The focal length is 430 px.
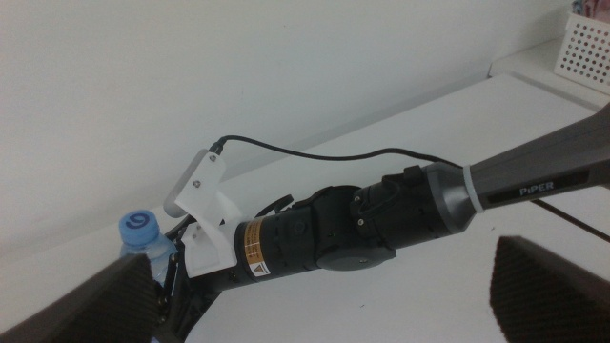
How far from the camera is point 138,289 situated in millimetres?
113

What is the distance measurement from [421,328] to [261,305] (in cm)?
18.4

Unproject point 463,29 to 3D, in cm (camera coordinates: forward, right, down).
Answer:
(89.7, 32.0, -30.1)

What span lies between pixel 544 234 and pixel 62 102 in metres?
0.655

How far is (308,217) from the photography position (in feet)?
1.206

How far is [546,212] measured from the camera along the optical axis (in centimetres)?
62.5

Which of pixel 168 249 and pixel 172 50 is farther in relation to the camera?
pixel 172 50

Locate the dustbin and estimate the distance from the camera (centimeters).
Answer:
(586,43), 87.7 centimeters

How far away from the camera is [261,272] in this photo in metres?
0.382

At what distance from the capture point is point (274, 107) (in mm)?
744

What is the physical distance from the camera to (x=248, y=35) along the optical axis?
0.645 meters

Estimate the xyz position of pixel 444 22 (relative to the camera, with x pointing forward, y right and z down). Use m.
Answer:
(0.857, 0.268, -0.301)

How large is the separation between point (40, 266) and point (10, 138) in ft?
0.534

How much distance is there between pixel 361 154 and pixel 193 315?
0.412 m

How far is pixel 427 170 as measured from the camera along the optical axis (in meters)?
0.336

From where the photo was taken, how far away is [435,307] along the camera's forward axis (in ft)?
1.653

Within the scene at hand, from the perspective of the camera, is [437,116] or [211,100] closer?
[211,100]

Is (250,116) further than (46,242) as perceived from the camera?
Yes
